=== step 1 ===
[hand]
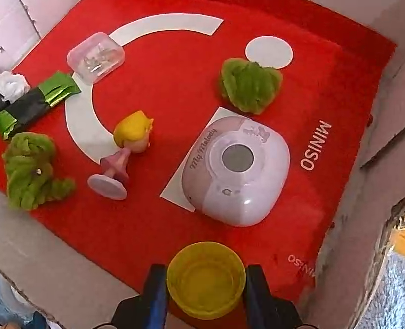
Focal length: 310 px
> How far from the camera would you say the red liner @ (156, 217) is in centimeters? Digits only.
15.2
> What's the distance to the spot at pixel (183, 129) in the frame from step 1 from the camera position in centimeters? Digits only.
17.3
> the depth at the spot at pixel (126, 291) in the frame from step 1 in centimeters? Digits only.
13.2
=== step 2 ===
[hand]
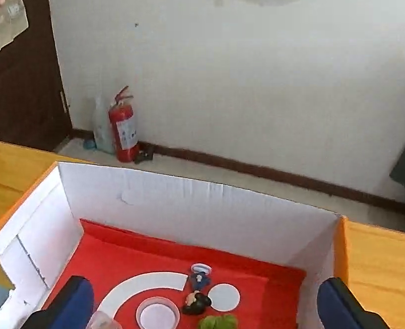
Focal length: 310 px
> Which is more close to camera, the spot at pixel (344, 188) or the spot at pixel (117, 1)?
spot at pixel (117, 1)
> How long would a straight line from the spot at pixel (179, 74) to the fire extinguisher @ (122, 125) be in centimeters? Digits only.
37.3
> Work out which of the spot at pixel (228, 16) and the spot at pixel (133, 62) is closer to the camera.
spot at pixel (228, 16)
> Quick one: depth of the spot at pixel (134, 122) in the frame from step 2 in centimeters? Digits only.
140.5
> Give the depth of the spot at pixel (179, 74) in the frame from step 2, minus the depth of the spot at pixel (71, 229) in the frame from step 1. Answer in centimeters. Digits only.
106.2
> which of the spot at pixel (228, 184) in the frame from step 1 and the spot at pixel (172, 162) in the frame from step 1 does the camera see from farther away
spot at pixel (172, 162) in the frame from step 1
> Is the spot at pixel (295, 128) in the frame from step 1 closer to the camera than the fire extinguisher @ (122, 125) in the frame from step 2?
Yes.
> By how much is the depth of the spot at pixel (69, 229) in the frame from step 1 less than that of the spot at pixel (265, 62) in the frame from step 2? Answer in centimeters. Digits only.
92.9
